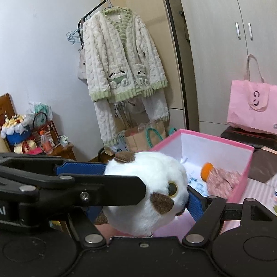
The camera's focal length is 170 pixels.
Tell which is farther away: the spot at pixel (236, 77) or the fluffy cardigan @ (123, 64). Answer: The fluffy cardigan @ (123, 64).
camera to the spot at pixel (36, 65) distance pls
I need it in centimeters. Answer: Approx. 118.7 cm.
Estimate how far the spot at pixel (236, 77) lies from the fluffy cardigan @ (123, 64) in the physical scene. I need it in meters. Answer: Approx. 0.695 m.
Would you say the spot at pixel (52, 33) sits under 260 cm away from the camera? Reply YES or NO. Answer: YES.
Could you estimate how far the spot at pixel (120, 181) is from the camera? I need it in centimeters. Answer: Approx. 9.7 cm.
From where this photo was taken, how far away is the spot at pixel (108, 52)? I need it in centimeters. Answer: Approx. 96.2 cm.
